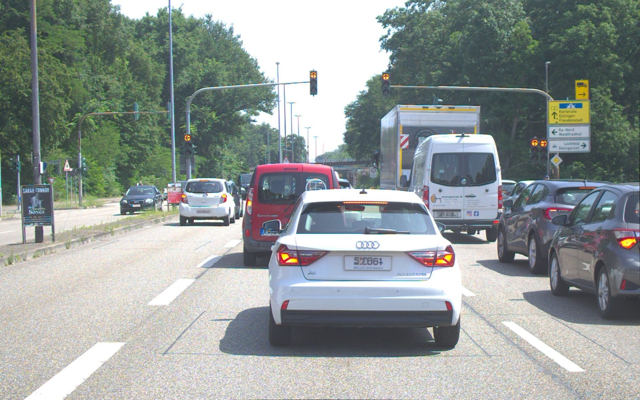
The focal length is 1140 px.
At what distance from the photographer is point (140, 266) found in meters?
19.3

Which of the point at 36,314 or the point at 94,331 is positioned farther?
the point at 36,314

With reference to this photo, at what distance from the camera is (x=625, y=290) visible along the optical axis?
12.1 meters

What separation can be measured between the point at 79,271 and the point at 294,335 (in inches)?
359

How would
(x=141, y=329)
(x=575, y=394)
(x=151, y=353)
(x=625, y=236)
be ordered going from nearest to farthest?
(x=575, y=394), (x=151, y=353), (x=141, y=329), (x=625, y=236)

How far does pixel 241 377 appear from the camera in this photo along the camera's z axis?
28.8 ft

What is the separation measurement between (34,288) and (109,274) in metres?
2.41

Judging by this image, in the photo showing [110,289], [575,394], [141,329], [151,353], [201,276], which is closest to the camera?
[575,394]

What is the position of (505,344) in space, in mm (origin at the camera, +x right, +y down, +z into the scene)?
(1735, 1362, 10542)

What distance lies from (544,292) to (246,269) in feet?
17.8

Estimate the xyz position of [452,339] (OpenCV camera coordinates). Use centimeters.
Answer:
(117, 124, 993)

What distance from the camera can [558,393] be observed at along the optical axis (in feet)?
26.9

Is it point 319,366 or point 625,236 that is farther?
point 625,236

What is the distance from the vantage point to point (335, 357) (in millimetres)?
9778

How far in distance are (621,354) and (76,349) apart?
481cm

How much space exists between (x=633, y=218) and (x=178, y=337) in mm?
5109

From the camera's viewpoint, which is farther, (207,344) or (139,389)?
(207,344)

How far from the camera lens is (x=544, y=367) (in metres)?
9.28

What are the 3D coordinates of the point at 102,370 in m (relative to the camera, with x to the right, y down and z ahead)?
(-1.70, 1.37, 9.00)

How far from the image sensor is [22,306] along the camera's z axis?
13309 millimetres

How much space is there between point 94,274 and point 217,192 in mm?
18874

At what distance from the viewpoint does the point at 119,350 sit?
10072mm

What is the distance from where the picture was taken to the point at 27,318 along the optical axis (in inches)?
479
